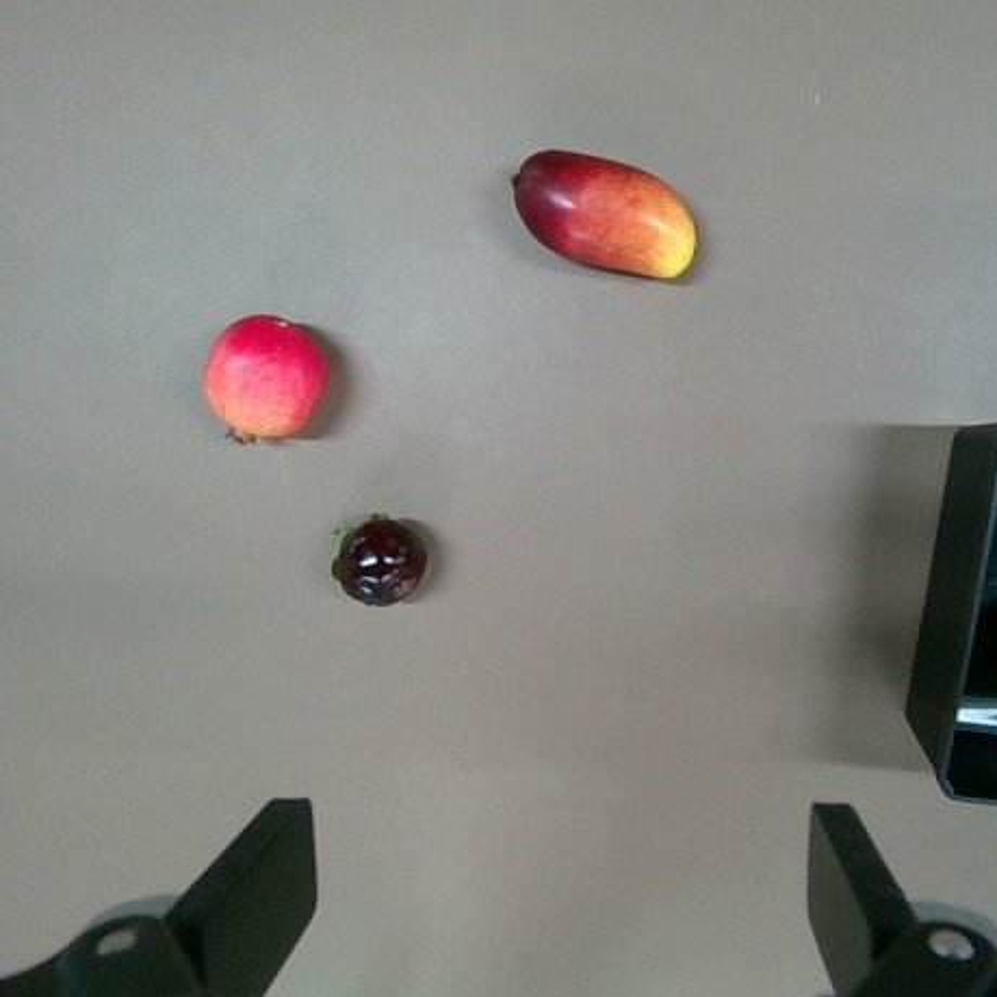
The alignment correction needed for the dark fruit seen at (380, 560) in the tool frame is 147 millimetres to the left and 7 millimetres up.
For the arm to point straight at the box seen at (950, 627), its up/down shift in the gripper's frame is 34 millimetres down.
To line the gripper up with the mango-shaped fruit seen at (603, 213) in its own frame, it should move 3 millimetres to the right and 224 millimetres up.
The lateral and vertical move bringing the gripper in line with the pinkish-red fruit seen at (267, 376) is 207 millimetres to the left and 126 millimetres up.
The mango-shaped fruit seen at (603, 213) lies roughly 434 millimetres from the fingertips.
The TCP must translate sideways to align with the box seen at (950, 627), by 227 millimetres to the right.
